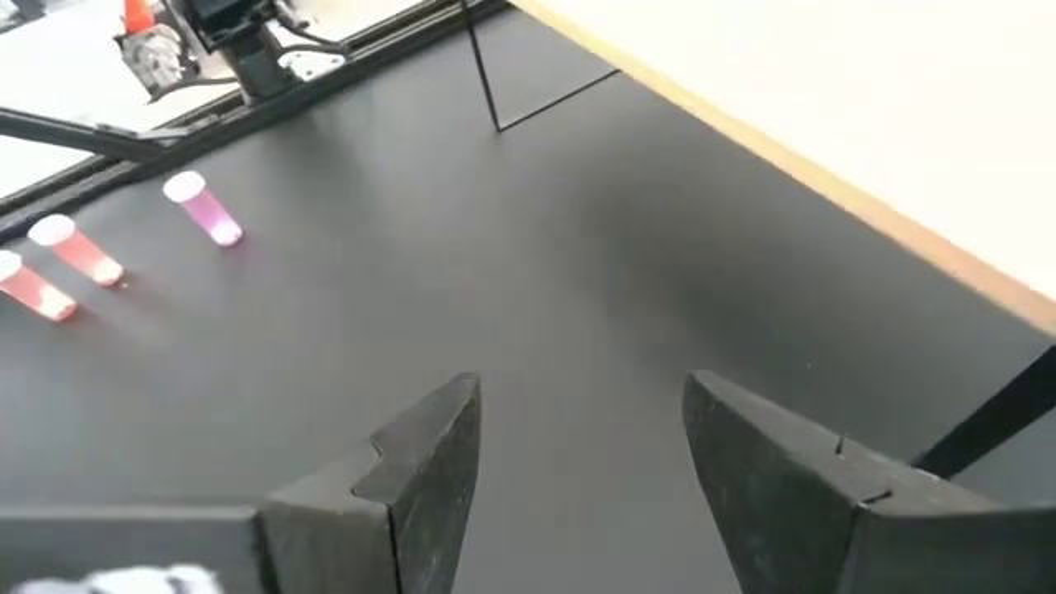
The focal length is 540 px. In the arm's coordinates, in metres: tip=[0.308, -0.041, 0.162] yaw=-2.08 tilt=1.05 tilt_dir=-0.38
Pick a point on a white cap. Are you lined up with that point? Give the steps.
White cap: pixel (185, 183)
Going straight down, the gripper lands at: (640, 574)
Gap right in the picture ≈ -0.320 m
Gap up in the picture ≈ 0.283 m
Picture right, in the arm's axes = (cos(yaw), sin(yaw)) = (cos(-2.08), sin(-2.08)) = (-0.487, -0.873)
Picture up, in the arm's axes = (-sin(yaw), cos(yaw)) = (0.873, -0.487)
Move = gap right * picture right + gap up * picture up = -0.320 * (-0.487, -0.873) + 0.283 * (0.873, -0.487) = (0.403, 0.142) m
New position = tip + move = (0.308, -0.041) + (0.403, 0.142) = (0.711, 0.101) m
Distance to move = sqrt(0.403^2 + 0.142^2) = 0.427 m
Lined up (within 0.02 m)? 0.427 >= 0.02, so no
